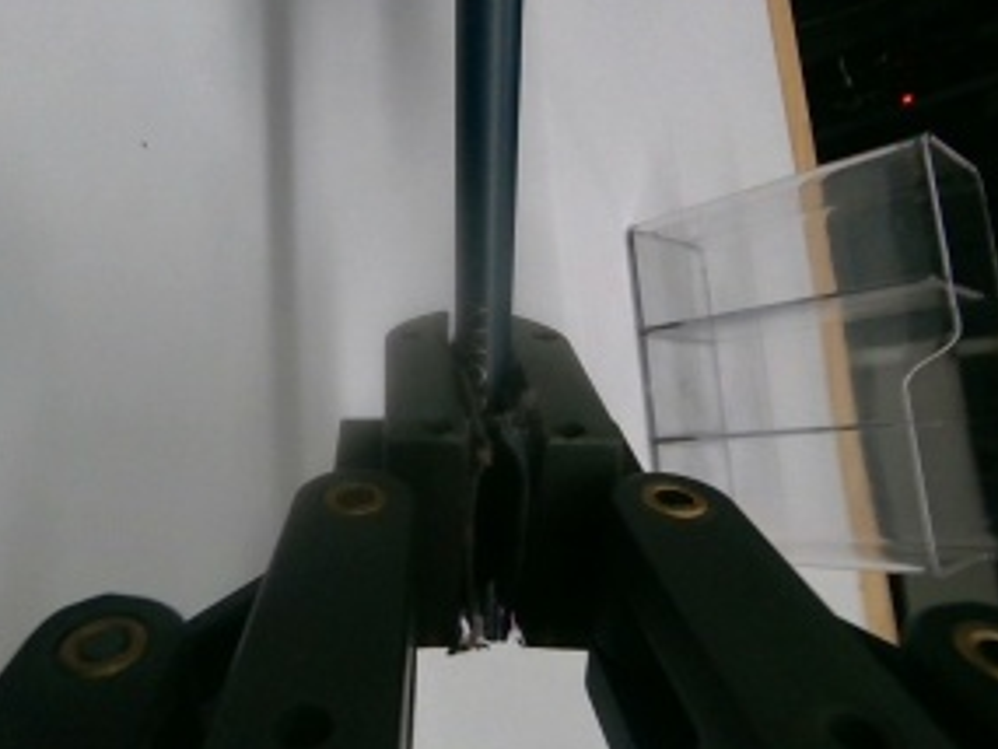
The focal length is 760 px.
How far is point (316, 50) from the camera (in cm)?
20.7
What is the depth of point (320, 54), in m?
0.208
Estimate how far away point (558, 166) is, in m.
0.273
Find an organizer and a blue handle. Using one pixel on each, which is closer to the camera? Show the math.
Organizer: pixel (828, 362), depth ≈ 23.7 cm
Blue handle: pixel (488, 138), depth ≈ 9.0 cm
Compare the depths: 9.0 < 23.7
Closer to the camera: blue handle
